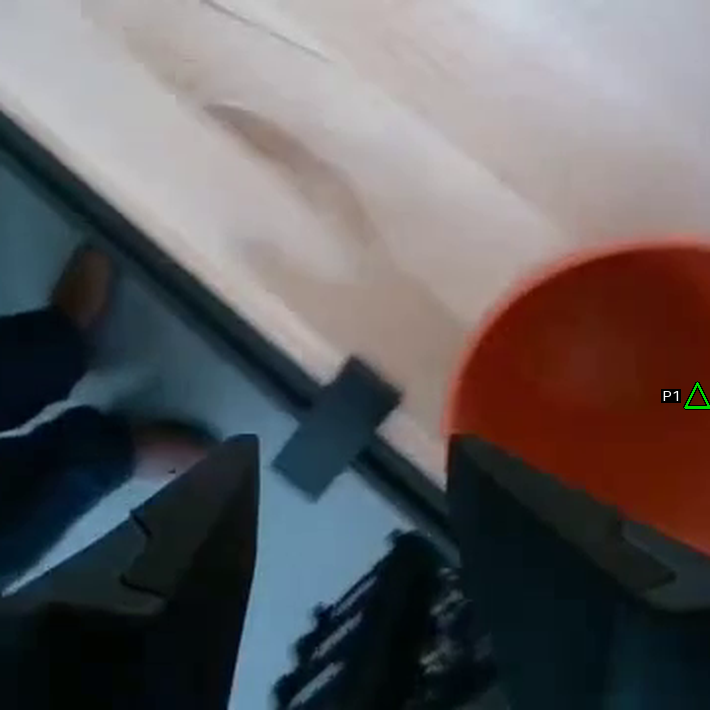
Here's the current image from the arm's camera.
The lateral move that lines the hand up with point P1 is 11.5 cm to the right.
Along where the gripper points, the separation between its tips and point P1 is 8.9 cm.
